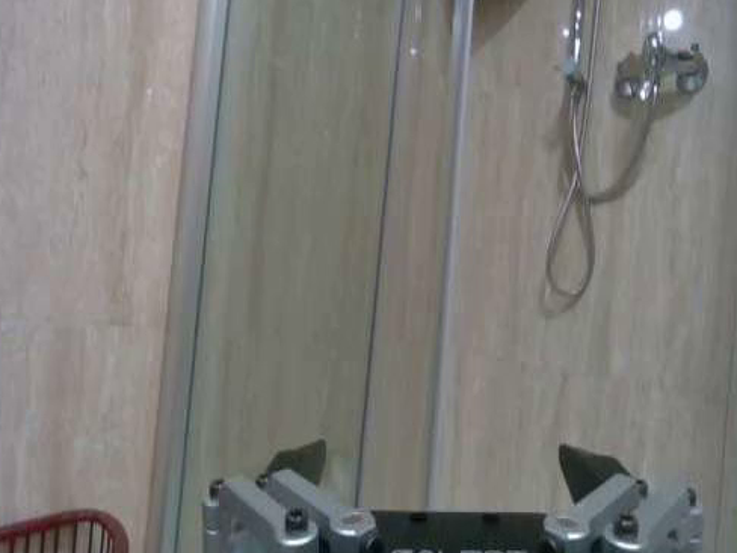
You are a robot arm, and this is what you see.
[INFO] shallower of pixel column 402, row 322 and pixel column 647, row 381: Pixel column 647, row 381.
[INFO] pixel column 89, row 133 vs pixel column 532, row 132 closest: Pixel column 89, row 133.
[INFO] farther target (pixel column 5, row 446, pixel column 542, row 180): Pixel column 542, row 180.
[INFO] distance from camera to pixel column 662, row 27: 1.22 m.
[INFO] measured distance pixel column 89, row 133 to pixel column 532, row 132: 1.08 m.
